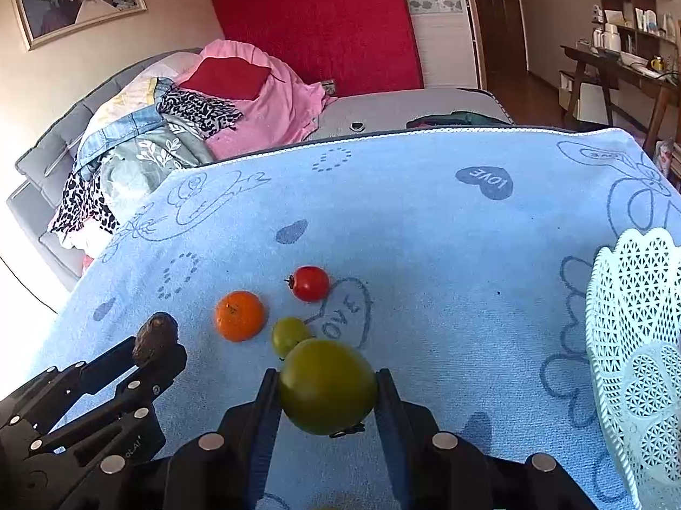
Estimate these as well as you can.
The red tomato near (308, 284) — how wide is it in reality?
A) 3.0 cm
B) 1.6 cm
A
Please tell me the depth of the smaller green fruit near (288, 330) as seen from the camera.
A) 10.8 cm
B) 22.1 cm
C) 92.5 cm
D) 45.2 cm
B
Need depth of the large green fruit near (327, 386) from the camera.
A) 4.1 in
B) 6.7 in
A
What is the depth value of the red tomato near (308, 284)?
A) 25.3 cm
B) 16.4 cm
A
